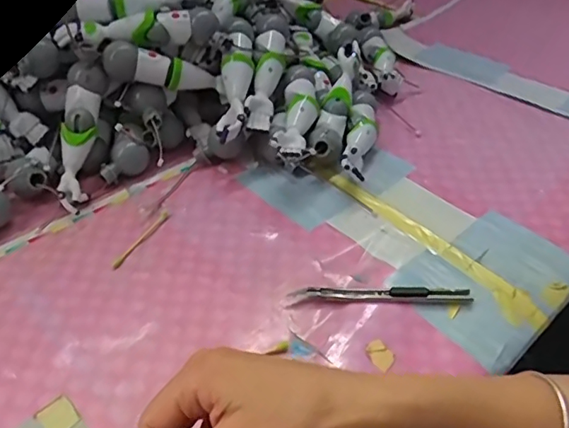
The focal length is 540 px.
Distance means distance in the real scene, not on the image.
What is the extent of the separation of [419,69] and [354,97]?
150 mm

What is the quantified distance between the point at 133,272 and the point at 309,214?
6.27 inches

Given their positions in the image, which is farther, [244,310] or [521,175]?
[521,175]

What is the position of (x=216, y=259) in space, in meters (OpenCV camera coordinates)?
(-0.056, 0.038, 0.446)

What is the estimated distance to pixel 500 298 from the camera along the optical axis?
42.0 centimetres

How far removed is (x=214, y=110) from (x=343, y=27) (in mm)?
191

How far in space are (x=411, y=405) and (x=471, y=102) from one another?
1.467 ft

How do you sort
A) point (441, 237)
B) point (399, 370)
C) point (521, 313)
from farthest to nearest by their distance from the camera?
point (441, 237) → point (521, 313) → point (399, 370)

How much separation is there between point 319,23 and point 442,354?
0.427 m

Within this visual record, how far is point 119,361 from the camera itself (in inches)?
14.74

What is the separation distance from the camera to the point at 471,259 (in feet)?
1.453

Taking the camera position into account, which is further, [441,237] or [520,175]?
[520,175]

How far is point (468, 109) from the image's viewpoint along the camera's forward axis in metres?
0.604

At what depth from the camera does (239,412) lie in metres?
0.241

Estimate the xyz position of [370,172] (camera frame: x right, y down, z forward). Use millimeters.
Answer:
(83, -40, 525)

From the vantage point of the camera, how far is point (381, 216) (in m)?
0.482

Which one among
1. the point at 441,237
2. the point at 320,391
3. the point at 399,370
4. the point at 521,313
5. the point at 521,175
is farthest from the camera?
the point at 521,175

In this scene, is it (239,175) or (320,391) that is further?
(239,175)

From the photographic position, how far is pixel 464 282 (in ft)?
1.385

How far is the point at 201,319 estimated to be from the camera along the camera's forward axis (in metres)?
0.401

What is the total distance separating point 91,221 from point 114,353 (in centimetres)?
14.9

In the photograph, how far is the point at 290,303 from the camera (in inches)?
16.13

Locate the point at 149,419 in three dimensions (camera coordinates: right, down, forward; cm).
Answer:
(-6.6, 10.0, 26.1)
